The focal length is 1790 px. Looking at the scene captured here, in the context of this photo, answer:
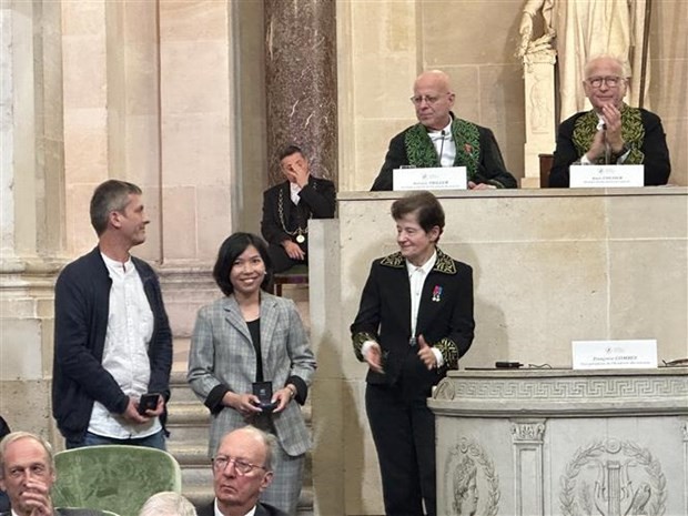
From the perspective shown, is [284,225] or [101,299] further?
[284,225]

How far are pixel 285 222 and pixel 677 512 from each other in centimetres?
456

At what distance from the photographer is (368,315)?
771 cm

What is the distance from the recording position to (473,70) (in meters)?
13.7

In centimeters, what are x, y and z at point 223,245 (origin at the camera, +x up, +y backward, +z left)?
(5, -759, 51)

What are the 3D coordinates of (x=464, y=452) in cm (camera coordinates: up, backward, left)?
(-73, -676, -46)

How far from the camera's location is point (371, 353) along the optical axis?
7535 mm

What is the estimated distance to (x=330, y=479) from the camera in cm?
865

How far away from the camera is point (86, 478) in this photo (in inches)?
267

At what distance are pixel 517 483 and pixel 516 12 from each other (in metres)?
7.60

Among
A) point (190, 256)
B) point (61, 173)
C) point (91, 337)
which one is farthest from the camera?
point (190, 256)

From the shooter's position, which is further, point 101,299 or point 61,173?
point 61,173

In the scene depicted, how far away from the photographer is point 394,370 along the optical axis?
755cm

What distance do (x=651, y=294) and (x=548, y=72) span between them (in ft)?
15.5

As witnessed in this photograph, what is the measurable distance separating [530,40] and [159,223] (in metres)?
3.11

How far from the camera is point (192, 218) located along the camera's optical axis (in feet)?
38.6

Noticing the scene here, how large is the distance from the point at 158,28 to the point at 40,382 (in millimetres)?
3621

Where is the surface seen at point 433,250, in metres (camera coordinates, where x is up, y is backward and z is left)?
(0.03, -7.69, -0.38)

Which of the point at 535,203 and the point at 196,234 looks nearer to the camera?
the point at 535,203

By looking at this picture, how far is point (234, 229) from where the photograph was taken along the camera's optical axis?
39.0 feet

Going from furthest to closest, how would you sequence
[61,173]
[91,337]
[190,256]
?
[190,256], [61,173], [91,337]

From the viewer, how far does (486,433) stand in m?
6.71

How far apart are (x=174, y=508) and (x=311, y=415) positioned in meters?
3.63
